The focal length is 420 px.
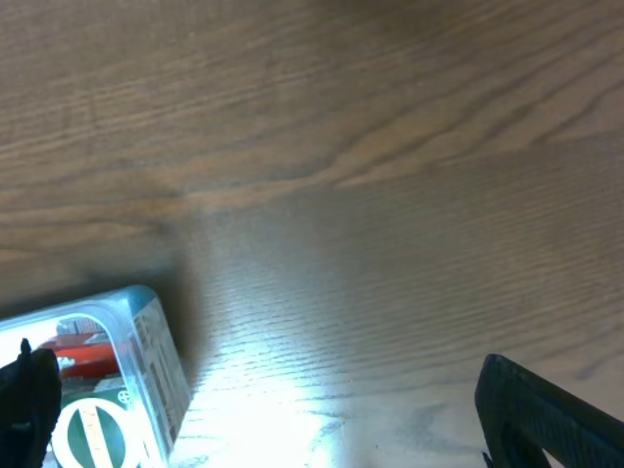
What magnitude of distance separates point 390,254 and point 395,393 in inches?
4.33

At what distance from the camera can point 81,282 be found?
1.045 ft

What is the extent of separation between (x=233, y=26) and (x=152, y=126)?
0.094m

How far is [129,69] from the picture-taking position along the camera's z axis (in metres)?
0.300

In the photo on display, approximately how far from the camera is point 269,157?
12.27 inches

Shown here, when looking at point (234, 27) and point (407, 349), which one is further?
point (407, 349)

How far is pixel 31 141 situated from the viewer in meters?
0.304

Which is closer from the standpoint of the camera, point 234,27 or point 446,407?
point 234,27

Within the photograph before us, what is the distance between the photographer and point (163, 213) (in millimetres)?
314

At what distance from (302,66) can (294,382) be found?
24.0cm

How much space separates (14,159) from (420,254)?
0.321 m

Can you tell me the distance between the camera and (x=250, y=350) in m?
0.329

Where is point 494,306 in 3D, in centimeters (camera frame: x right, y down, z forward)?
(13.5, 5.4, 33.0)

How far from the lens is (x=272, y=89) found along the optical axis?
306mm

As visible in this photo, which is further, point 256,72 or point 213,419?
point 213,419

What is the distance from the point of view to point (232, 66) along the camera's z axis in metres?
0.303

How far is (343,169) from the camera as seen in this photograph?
0.315m

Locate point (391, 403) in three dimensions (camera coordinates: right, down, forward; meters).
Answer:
(0.061, 0.133, 0.337)

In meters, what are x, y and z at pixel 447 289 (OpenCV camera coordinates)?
(0.100, 0.041, 0.328)

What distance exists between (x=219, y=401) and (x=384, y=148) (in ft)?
0.770

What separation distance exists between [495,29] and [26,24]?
342 mm
